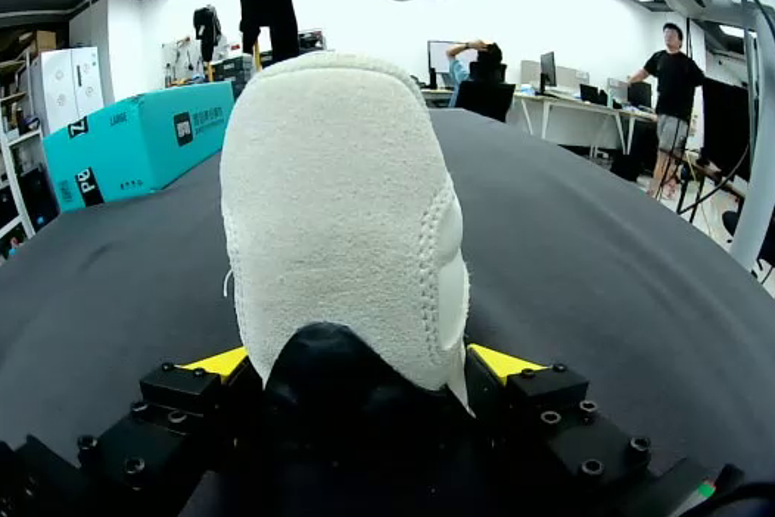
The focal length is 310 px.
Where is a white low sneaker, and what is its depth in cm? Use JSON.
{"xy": [339, 227], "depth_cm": 6.7}
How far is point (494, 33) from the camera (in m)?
2.659
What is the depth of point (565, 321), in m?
0.137
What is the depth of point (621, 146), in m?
2.967
